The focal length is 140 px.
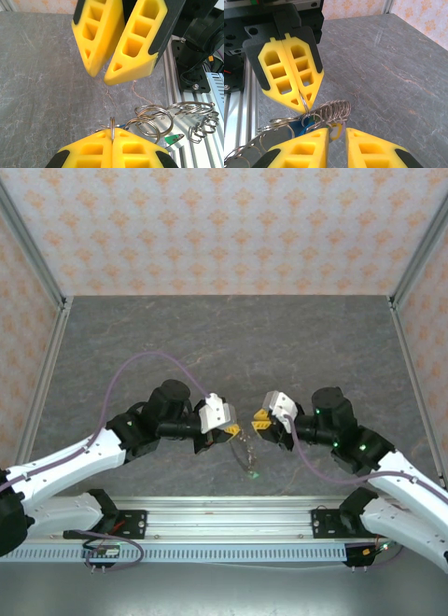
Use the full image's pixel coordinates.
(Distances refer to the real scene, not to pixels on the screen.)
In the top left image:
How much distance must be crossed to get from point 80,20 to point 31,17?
625mm

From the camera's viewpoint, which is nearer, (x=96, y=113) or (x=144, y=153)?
(x=144, y=153)

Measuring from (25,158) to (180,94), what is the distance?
1.165 feet

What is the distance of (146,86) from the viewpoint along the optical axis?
347mm

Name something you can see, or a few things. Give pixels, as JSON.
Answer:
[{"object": "thin keyring", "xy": [112, 122]}, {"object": "keys", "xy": [173, 138]}]

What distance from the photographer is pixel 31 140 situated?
276mm

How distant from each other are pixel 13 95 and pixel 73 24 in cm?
33.5

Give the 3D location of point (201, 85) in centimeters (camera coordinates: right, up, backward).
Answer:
(22.2, -0.2, -33.3)

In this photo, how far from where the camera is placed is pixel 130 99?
1.071ft

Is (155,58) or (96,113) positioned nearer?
(155,58)

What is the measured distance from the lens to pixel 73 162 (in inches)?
2.21

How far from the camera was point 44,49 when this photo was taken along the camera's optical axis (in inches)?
17.69

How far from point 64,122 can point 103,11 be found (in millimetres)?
263

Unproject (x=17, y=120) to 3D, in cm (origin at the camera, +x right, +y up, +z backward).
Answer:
(-20.6, -8.1, -30.1)

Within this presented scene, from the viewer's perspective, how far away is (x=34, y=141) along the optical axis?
274 millimetres

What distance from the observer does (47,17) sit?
1.899 ft

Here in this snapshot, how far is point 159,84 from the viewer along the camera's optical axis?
1.145 ft
